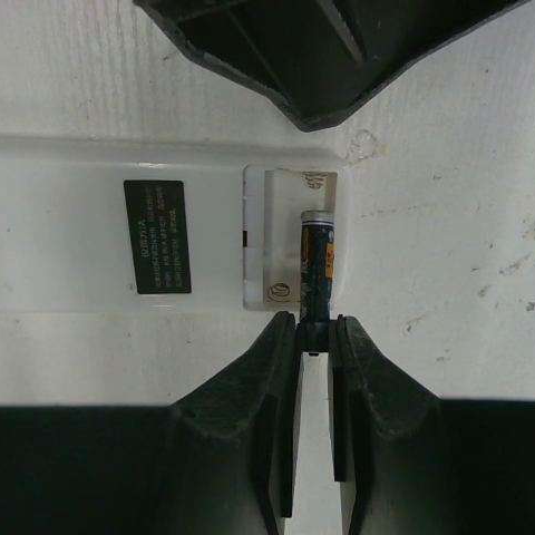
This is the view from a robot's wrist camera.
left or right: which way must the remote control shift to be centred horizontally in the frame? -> Right.
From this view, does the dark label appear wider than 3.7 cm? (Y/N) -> N.
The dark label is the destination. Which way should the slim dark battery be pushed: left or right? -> Left.
